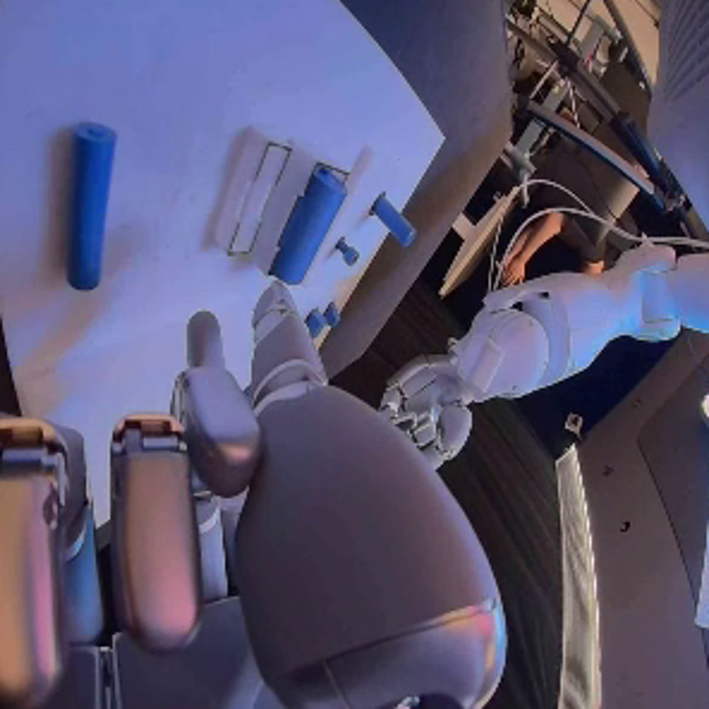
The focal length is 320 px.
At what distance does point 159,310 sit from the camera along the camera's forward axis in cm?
16.0

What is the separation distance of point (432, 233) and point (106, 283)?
1.963ft

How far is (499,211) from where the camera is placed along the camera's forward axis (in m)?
1.602

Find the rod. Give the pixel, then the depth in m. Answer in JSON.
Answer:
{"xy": [92, 200], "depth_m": 0.078}

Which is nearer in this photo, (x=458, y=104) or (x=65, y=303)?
(x=65, y=303)

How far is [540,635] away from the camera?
1444 mm

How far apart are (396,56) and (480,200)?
1786 millimetres

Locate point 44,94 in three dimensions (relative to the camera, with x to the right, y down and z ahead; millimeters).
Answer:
(-87, -69, 56)

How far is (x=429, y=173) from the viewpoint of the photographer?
395 mm

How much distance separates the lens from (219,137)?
128mm

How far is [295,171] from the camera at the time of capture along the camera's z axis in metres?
0.165

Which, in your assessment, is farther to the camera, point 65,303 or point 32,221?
point 65,303

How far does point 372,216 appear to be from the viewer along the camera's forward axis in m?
0.311

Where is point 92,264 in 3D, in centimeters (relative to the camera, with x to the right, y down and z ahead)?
(-9.4, -3.0, 9.1)

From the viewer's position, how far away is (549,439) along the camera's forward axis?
3.030 meters

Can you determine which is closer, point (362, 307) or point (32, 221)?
point (32, 221)

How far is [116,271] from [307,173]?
0.359 feet

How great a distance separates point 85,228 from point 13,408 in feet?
0.299
